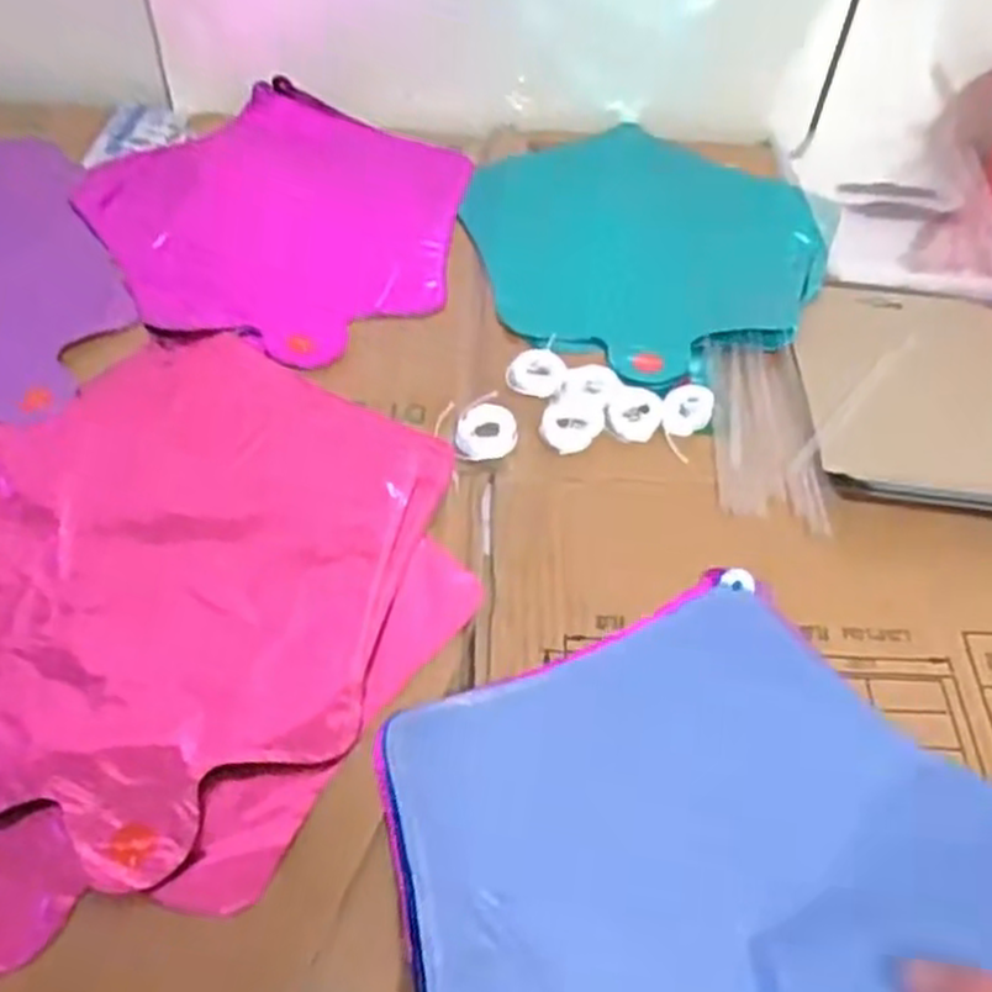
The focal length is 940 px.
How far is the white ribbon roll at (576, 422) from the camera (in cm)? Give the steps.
Edge pixels: (539, 425), (604, 425)
Actual size ~ 3.2 cm
Apparent size = 604 - 539 = 65 px
Depth = focal length * actual size / apparent size = 940 * 3.2 / 65 = 46.3 cm
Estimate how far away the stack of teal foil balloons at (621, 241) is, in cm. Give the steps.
Edge pixels: (465, 193), (800, 316)
Actual size ~ 21.9 cm
Apparent size = sqrt((800 - 465)**2 + (316 - 193)**2) = 357 px
Depth = focal length * actual size / apparent size = 940 * 21.9 / 357 = 57.7 cm
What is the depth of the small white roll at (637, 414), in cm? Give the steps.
Edge pixels: (633, 386), (633, 443)
Actual size ~ 2.9 cm
Apparent size = 443 - 386 = 57 px
Depth = focal length * actual size / apparent size = 940 * 2.9 / 57 = 47.8 cm
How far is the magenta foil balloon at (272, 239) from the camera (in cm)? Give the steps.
Edge pixels: (71, 197), (462, 197)
Actual size ~ 24.2 cm
Apparent size = 462 - 71 = 391 px
Depth = focal length * actual size / apparent size = 940 * 24.2 / 391 = 58.2 cm
